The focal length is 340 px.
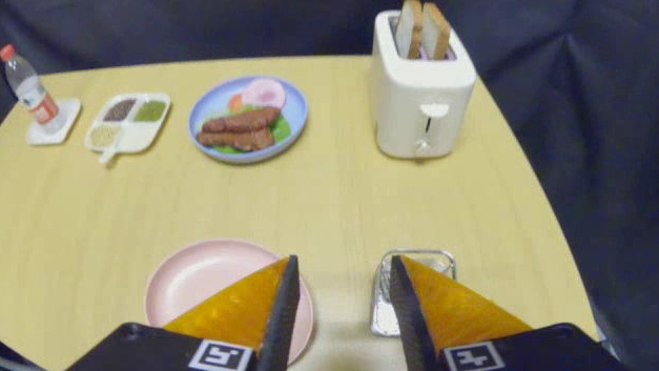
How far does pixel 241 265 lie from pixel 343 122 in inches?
12.53

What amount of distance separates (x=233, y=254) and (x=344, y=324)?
0.528 feet

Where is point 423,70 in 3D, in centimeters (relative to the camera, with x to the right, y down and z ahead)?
(11.7, -16.1, 38.8)

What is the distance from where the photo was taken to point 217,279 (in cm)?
38.7

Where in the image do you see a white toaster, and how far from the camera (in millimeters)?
[420, 96], 389 millimeters

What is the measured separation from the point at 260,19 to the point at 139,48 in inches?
13.28

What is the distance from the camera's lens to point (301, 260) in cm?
41.4

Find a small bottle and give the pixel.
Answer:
(29, 90)

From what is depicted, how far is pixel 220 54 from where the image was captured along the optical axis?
28.59 inches

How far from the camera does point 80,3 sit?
0.556 m

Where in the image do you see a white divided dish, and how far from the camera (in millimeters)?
[128, 123], 526 millimeters

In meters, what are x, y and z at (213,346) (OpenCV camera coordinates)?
(-0.031, 0.051, 0.076)

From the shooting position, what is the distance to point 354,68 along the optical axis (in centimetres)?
66.6

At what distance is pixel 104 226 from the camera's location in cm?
42.1

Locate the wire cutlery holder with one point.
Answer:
(387,311)

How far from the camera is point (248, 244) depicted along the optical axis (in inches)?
15.65

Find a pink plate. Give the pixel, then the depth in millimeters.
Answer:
[200,280], 383 millimeters

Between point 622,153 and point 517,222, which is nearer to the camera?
point 517,222

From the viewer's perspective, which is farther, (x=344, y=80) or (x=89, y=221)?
(x=344, y=80)

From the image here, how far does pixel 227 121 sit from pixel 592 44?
0.886 m

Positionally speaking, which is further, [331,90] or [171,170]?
[331,90]

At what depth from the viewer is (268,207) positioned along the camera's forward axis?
46.1 centimetres
